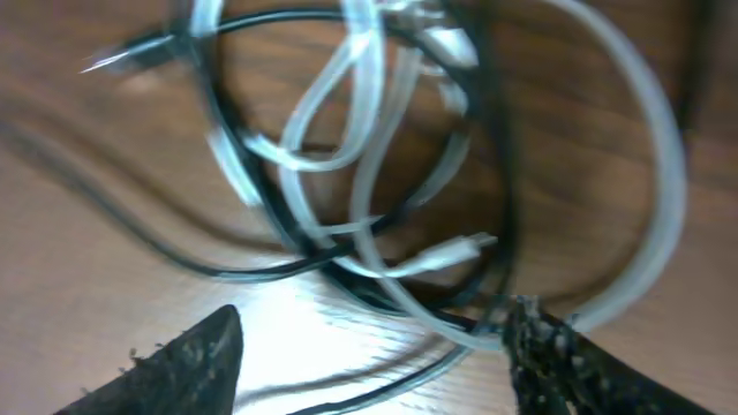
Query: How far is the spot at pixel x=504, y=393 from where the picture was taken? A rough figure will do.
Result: It's 5in away.
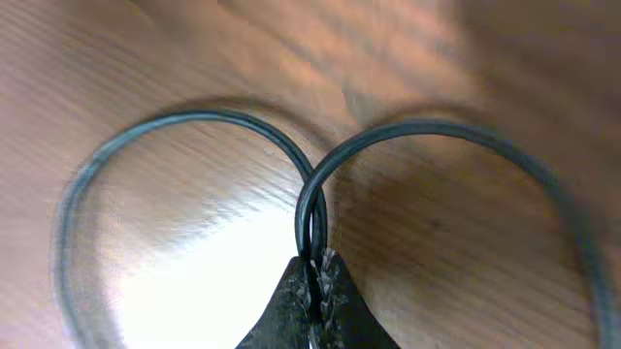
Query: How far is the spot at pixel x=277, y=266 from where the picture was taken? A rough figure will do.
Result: It's 5in away.
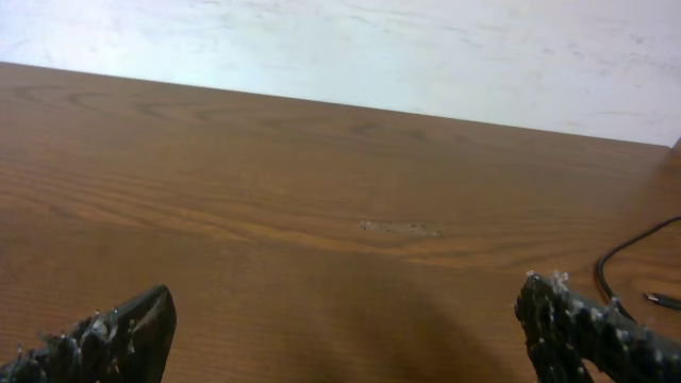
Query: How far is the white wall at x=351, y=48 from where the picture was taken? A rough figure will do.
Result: It's 22in away.
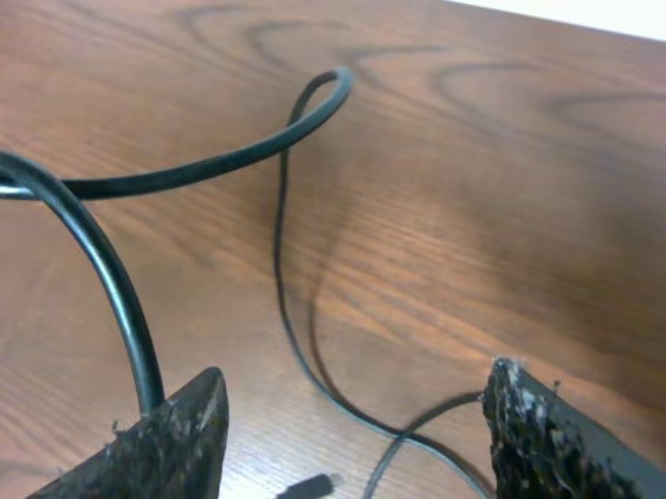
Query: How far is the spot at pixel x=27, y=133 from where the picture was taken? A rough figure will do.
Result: It's 18in away.
